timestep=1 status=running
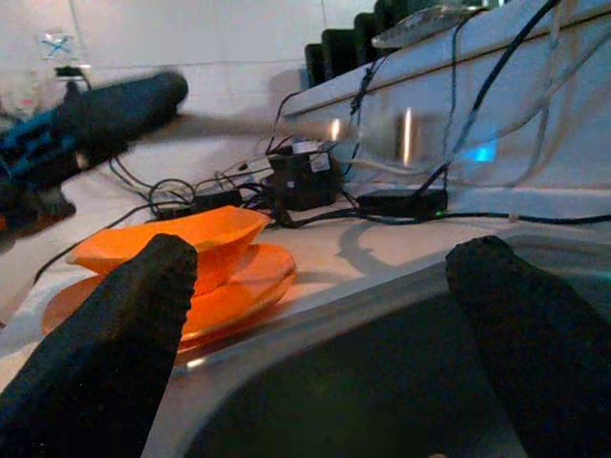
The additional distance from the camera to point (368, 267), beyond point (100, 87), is 204 millimetres.
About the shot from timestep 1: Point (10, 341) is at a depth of 336 millimetres.
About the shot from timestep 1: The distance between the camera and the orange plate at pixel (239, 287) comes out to 353 millimetres.
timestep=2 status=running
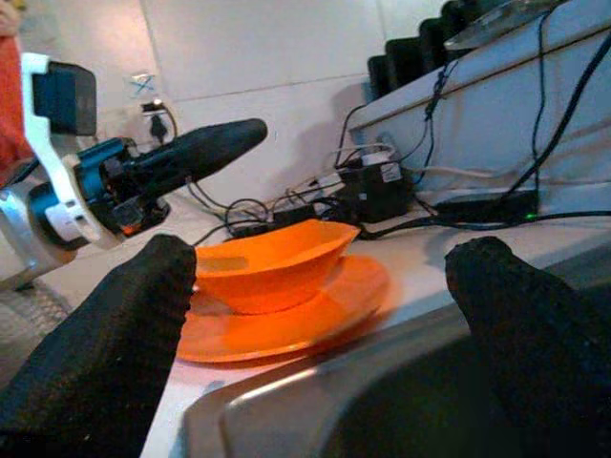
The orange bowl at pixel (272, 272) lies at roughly 291 millimetres from the camera.
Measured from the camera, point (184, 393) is 255 millimetres away.
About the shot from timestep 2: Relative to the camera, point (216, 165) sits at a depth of 247 millimetres.
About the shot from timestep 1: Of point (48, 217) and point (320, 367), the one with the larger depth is point (320, 367).
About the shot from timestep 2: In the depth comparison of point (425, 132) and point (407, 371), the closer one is point (407, 371).
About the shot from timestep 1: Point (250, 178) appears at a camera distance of 793 millimetres.
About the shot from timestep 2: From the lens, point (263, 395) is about 229 millimetres away.
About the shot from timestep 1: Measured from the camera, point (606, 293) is 281 millimetres away.
